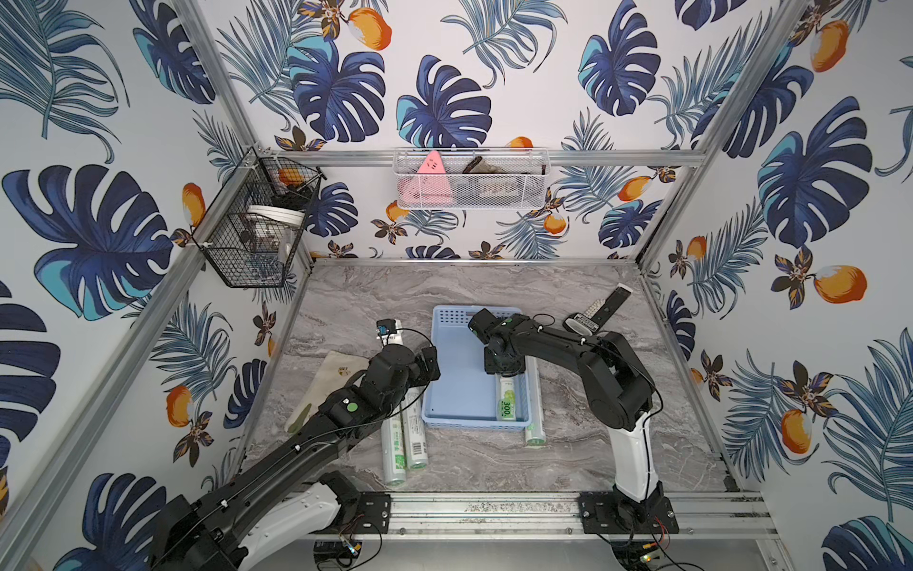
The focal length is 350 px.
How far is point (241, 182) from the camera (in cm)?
85.4
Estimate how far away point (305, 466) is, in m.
0.480
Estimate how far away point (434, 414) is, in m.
0.898
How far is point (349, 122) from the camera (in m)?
0.900
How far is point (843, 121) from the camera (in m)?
0.625
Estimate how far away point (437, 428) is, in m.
0.869
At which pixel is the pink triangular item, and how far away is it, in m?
(428, 185), 0.883 m
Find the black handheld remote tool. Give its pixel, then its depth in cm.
(599, 310), 110.0 cm
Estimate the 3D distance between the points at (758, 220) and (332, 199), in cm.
110.7
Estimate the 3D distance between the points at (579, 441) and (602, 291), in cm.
50.8
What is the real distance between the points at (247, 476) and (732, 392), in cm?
103.4
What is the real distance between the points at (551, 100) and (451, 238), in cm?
50.8
